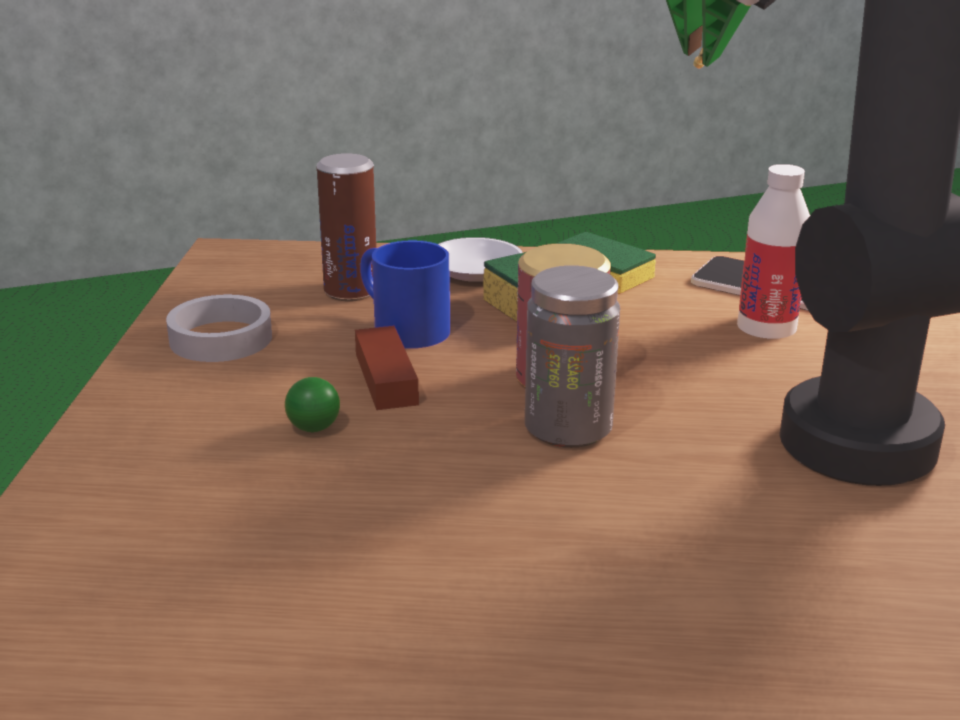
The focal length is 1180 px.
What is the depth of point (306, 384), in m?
0.901
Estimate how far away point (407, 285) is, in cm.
102.5
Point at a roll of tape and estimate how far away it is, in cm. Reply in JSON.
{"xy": [219, 342], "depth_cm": 102.0}
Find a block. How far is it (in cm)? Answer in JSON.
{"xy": [386, 368], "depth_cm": 96.5}
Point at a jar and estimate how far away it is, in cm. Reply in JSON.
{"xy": [571, 355], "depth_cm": 85.9}
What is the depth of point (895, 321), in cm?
81.9
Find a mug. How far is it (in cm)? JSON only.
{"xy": [410, 290], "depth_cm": 102.7}
